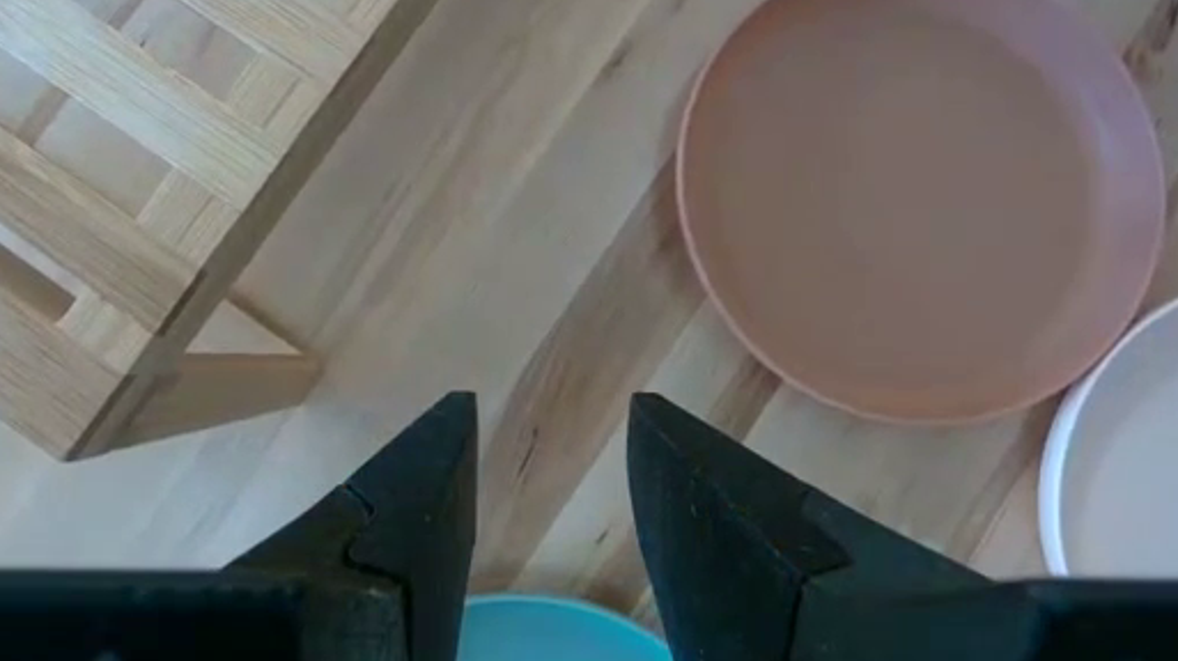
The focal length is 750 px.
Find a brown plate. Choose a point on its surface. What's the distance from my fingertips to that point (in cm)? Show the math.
Where the fingertips would meet: pixel (563, 427), depth ≈ 11.0 cm
Brown plate: pixel (919, 164), depth ≈ 30.7 cm
Ahead = object depth − fingertip depth = 30.7 − 11.0 = 19.7 cm
Right of the fingertips ≈ 16.7 cm
Down from the fingertips ≈ -7.5 cm
Distance = √(ahead² + right² + down²) = √(19.7² + 16.7² + (-7.5)²) = 26.9 cm
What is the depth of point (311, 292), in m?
0.31
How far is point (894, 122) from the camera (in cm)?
30.9
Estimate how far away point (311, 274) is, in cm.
30.6
